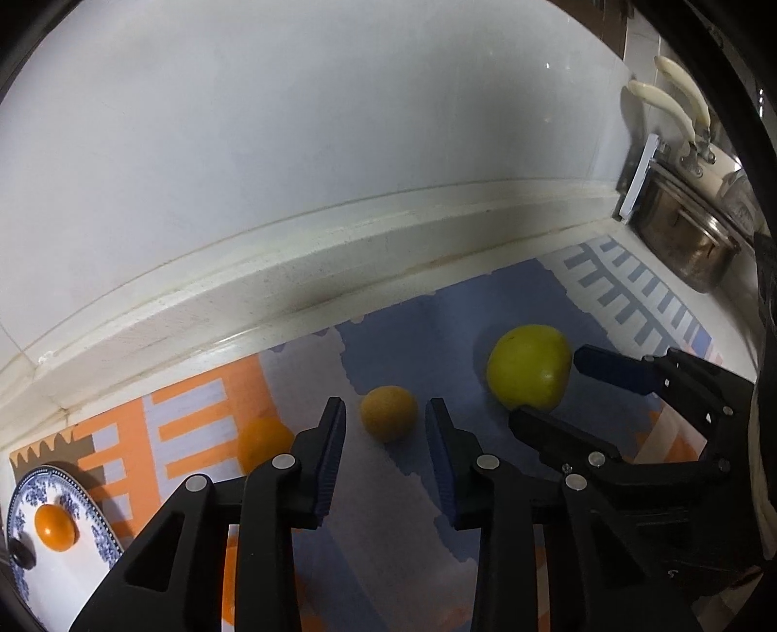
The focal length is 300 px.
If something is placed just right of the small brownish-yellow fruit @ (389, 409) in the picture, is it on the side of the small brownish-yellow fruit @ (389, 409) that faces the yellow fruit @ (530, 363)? Yes.
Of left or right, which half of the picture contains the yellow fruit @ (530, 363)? Right.
